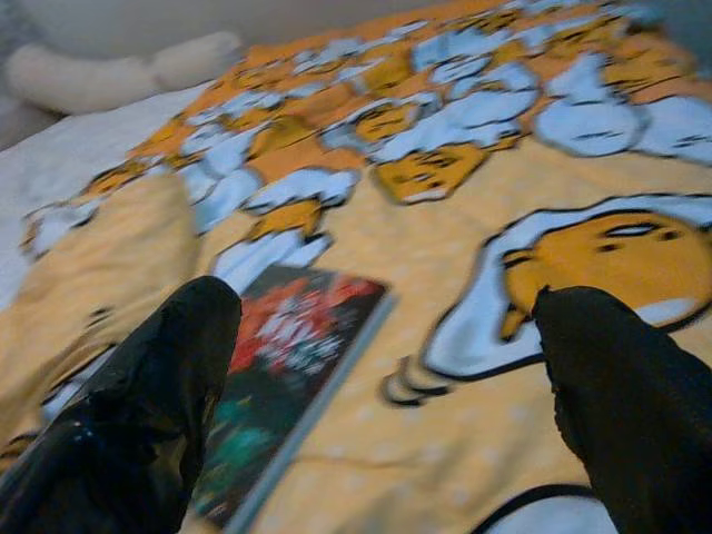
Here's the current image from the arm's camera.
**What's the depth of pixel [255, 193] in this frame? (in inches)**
Its depth is about 22.4 in.

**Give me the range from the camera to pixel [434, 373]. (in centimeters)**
Its depth is about 28.2 cm.

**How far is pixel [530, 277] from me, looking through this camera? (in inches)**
The depth is 12.4 in.

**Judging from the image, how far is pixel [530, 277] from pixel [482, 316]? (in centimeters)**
The distance is about 4.7 cm.

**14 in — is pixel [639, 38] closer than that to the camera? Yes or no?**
no

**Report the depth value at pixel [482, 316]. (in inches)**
About 11.9 in from the camera.

